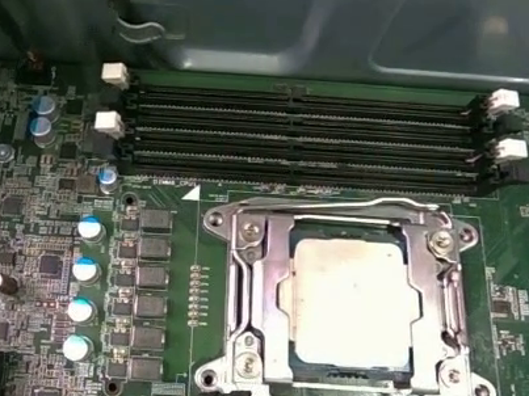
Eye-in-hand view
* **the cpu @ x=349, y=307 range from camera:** 18.0 centimetres
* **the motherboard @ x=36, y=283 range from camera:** 18.7 centimetres
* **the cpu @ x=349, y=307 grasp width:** 4.9 centimetres
